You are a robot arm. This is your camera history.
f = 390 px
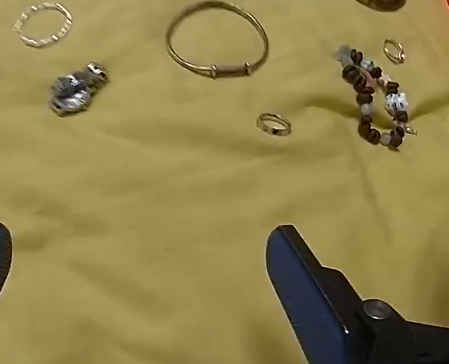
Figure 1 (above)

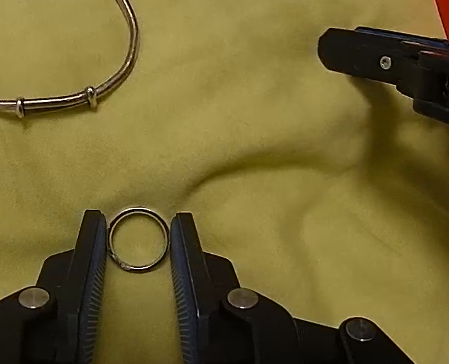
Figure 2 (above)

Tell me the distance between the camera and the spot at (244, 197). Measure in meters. 0.123 meters
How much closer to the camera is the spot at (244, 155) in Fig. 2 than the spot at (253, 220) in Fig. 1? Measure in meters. 0.073 meters
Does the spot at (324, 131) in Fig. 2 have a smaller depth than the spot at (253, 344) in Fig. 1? Yes
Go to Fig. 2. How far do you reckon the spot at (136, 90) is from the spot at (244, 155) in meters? 0.040 meters
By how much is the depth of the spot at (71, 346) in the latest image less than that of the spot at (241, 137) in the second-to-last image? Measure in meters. 0.150 meters
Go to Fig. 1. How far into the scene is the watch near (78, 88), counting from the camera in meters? 0.215 meters
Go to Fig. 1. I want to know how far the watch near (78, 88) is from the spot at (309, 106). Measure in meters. 0.142 meters
